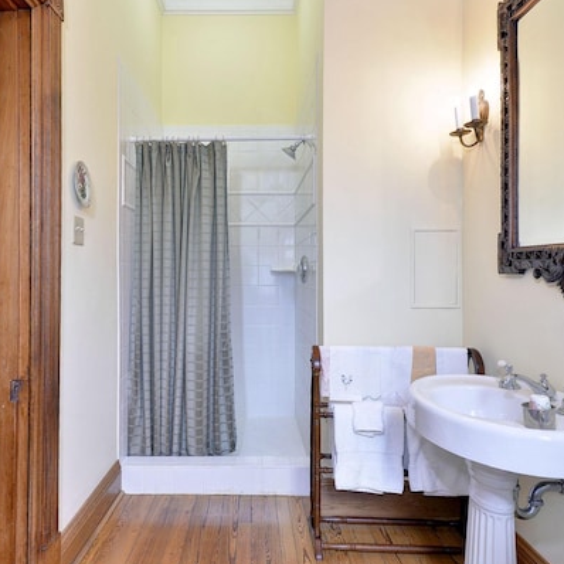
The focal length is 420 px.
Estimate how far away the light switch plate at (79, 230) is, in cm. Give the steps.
Edges: (79, 216), (78, 246)
Real size ≈ 12.1 cm
Size in pixels = √((79 − 78)² + (246 − 216)²) = 30 px
Depth = focal length × real size ÷ size in pixels = 420 × 12.1 ÷ 30 = 169.4 cm
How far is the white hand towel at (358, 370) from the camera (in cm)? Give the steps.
Edges: (321, 360), (387, 360)
Real size ≈ 28.6 cm
Size in pixels = 387 − 321 = 66 px
Depth = focal length × real size ÷ size in pixels = 420 × 28.6 ÷ 66 = 182.0 cm
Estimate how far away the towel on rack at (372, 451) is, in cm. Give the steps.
Edges: (384, 405), (384, 493)
Real size ≈ 35.8 cm
Size in pixels = 493 − 405 = 88 px
Depth = focal length × real size ÷ size in pixels = 420 × 35.8 ÷ 88 = 170.9 cm
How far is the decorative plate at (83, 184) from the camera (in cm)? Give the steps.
Edges: (82, 160), (81, 207)
Real size ≈ 19.0 cm
Size in pixels = √((82 − 81)² + (207 − 160)²) = 47 px
Depth = focal length × real size ÷ size in pixels = 420 × 19.0 ÷ 47 = 169.8 cm
